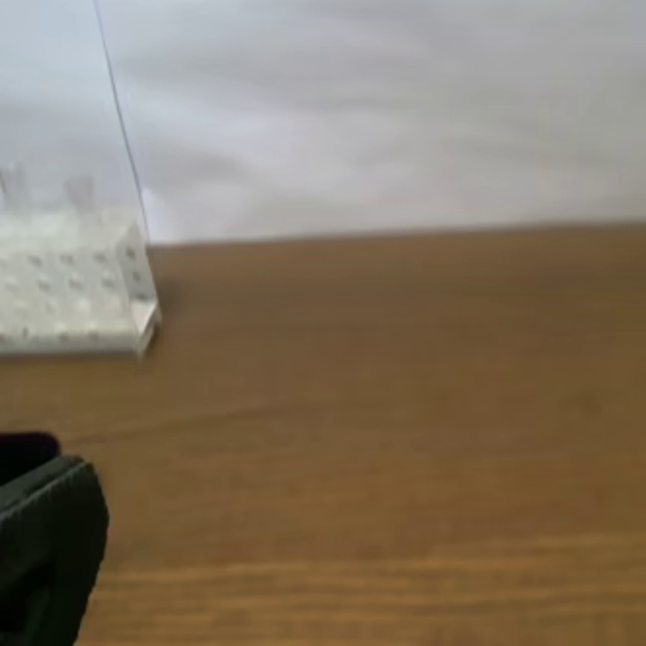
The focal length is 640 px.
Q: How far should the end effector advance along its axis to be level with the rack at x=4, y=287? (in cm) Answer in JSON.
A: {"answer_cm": 28.2}
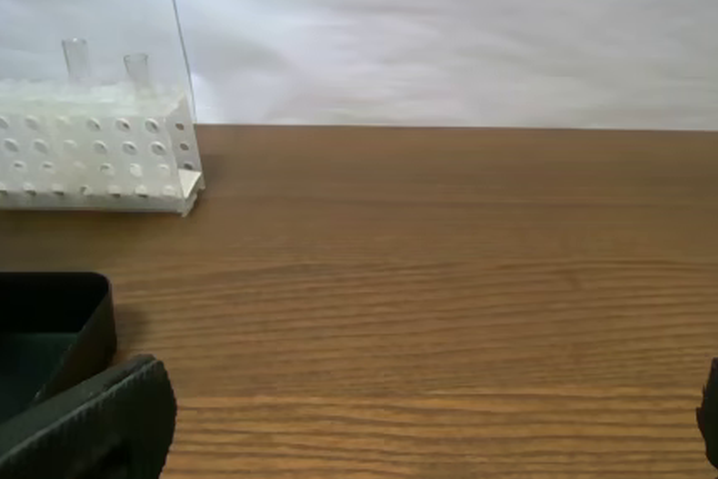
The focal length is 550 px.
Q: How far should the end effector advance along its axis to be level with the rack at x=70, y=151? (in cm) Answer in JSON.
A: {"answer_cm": 29.6}
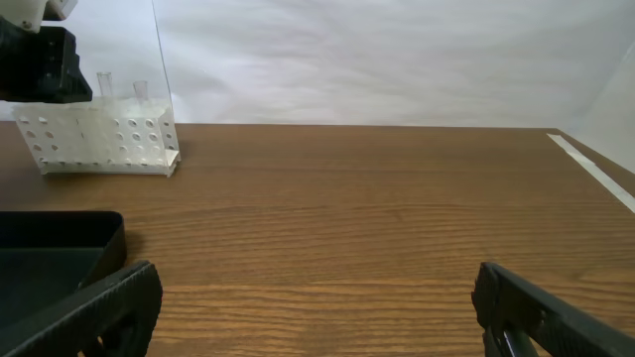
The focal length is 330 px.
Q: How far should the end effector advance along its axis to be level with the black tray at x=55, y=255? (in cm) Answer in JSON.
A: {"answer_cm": 13.9}
